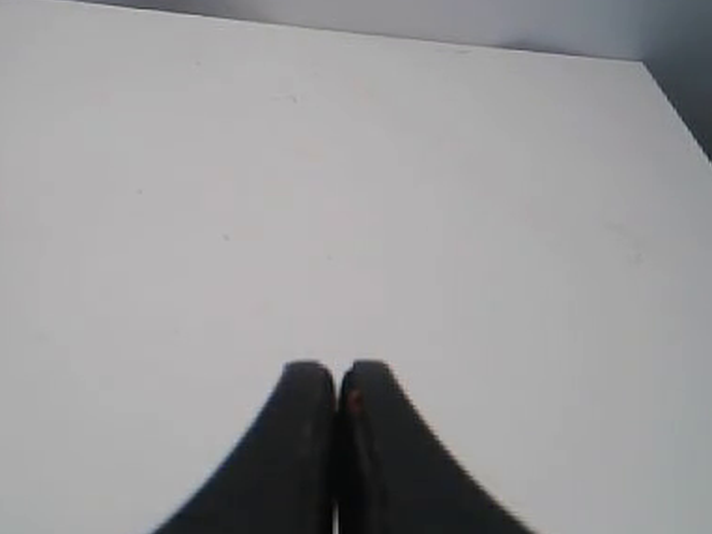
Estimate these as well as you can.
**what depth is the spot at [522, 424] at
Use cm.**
roughly 38.3cm

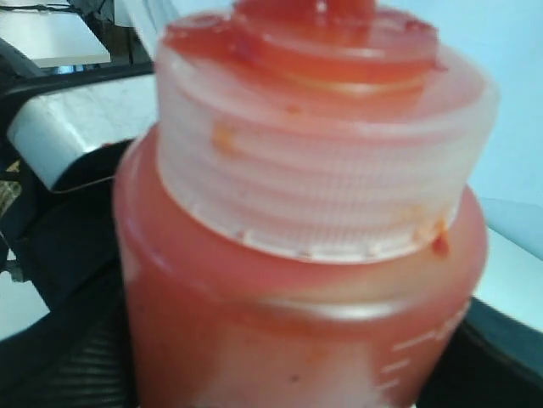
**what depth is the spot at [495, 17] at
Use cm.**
roughly 46.2cm

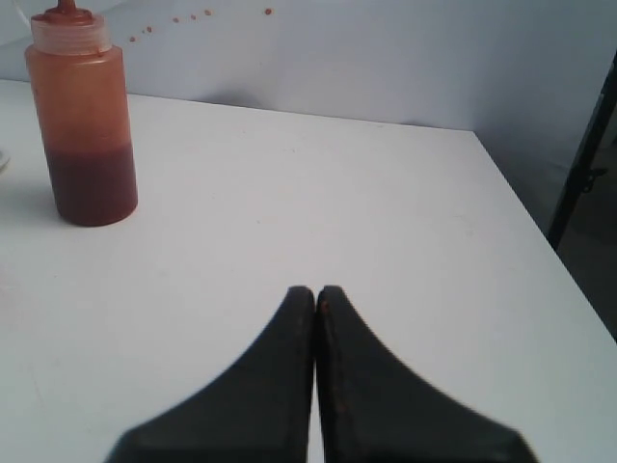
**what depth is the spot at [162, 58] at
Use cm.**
roughly 68.8cm

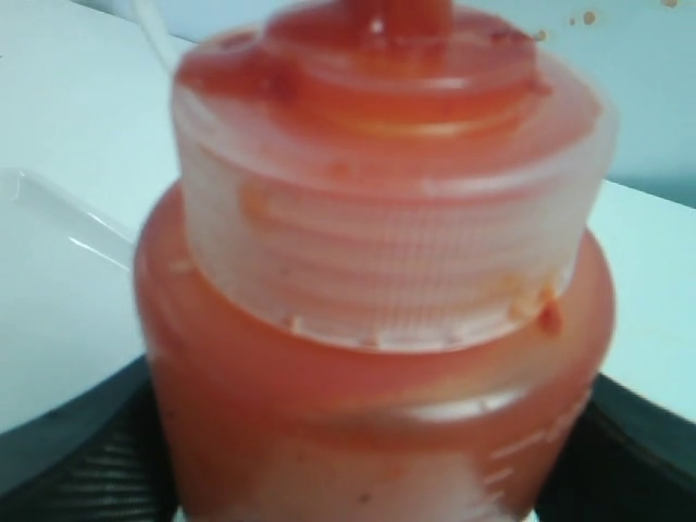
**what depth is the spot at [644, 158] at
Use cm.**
roughly 34.8cm

